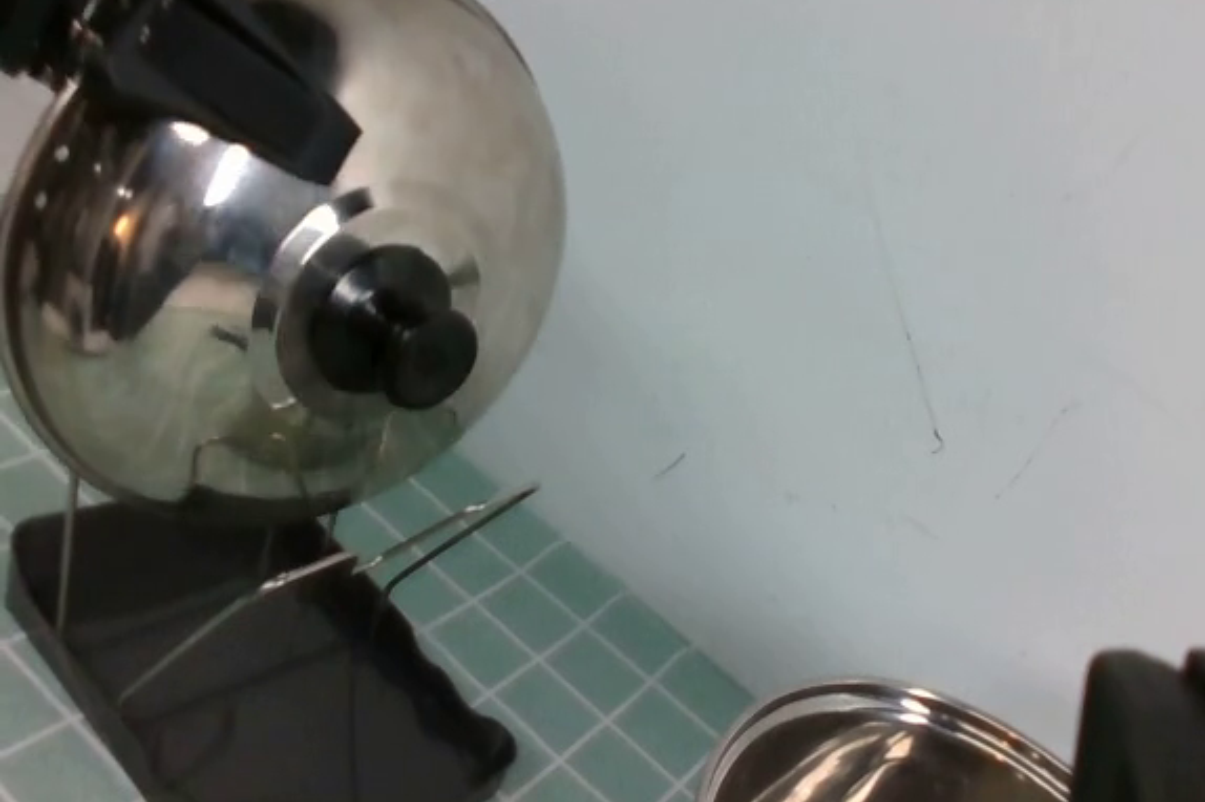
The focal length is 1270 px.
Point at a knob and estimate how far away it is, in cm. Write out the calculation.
Location: (389, 332)
Endpoints: (338, 278), (452, 393)
Size in the image = sqrt((452 - 338)**2 + (393 - 278)**2) = 162 px
Real size ~ 5.9 cm
Depth = focal length * real size / size in the image = 1270 * 5.9 / 162 = 46.3 cm
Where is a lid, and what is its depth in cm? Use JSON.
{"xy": [244, 343], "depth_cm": 41.8}
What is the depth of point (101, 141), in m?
0.372
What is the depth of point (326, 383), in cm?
44.4
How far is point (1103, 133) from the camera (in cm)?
51.1
